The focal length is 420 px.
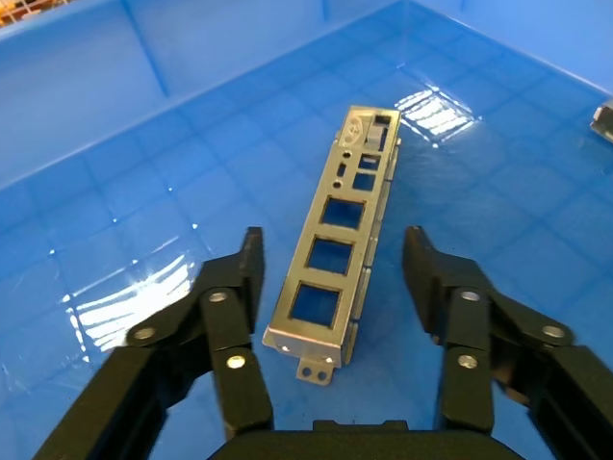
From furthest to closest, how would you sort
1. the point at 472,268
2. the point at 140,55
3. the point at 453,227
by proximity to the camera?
the point at 140,55
the point at 453,227
the point at 472,268

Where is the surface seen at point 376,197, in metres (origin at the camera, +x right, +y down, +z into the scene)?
(0.030, -0.014, 0.179)

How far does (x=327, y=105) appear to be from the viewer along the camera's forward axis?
25.5cm

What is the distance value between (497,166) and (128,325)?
0.624 feet

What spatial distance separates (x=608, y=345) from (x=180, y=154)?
0.225 meters

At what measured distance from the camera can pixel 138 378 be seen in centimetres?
9.2

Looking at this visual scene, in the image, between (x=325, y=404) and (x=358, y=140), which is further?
(x=358, y=140)

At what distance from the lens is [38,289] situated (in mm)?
204

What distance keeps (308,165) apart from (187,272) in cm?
8.5

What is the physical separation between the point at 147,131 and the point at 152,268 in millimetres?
105

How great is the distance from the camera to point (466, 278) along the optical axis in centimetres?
12.8

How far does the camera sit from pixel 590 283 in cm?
16.4

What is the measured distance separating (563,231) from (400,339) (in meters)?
0.087

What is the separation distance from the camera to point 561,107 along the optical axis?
0.224 m

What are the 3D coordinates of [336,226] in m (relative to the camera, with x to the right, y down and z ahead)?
(0.012, -0.001, 0.171)

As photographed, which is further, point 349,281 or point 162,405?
point 349,281

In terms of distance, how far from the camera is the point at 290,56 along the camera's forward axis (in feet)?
0.956

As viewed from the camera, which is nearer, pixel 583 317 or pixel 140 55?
pixel 583 317

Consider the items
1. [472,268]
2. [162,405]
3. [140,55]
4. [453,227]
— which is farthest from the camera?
[140,55]

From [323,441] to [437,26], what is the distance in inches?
11.50

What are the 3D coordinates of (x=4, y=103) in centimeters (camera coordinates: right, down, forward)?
(-16.1, -6.8, 22.3)

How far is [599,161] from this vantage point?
19.8 cm

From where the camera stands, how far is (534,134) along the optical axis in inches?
8.49
